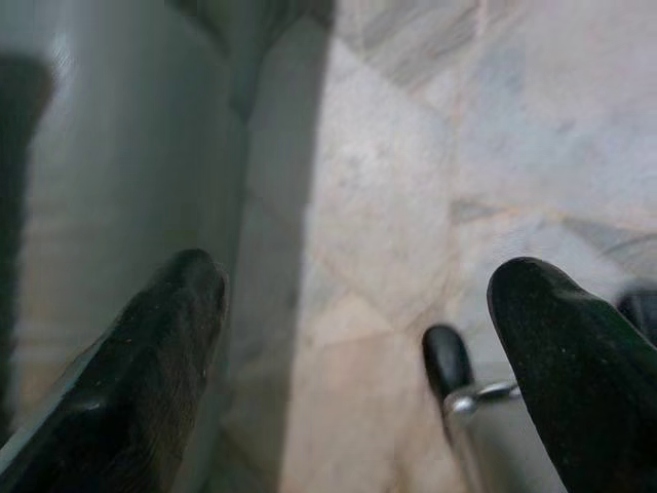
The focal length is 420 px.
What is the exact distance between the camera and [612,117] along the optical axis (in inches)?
25.19

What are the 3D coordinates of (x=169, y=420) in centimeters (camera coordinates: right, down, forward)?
(-2.6, 2.8, 6.9)

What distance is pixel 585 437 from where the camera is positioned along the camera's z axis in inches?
2.69

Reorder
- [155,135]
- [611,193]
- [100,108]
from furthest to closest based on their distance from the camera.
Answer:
[611,193], [155,135], [100,108]

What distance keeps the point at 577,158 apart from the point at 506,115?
0.413ft

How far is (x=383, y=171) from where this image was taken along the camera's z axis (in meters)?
0.685

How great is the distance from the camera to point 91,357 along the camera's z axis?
63 mm

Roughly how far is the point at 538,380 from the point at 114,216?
303 mm

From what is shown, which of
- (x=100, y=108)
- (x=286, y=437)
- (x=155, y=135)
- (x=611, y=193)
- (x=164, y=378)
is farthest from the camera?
(x=286, y=437)

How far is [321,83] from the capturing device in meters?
0.714

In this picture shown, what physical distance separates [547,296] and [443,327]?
0.603 meters

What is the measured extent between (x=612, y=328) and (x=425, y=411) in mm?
650

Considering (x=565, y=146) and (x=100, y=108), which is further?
(x=565, y=146)

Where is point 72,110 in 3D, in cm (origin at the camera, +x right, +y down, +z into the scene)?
(-17.5, -9.3, 28.3)

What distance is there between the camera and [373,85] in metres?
0.697

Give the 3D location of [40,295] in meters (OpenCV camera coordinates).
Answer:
(-0.195, 0.032, 0.281)

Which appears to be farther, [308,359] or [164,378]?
[308,359]

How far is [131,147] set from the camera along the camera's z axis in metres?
0.310

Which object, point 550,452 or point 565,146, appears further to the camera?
point 565,146

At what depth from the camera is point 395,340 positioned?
67.1 cm

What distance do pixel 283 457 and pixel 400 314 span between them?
312 mm

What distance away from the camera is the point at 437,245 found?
0.665 meters
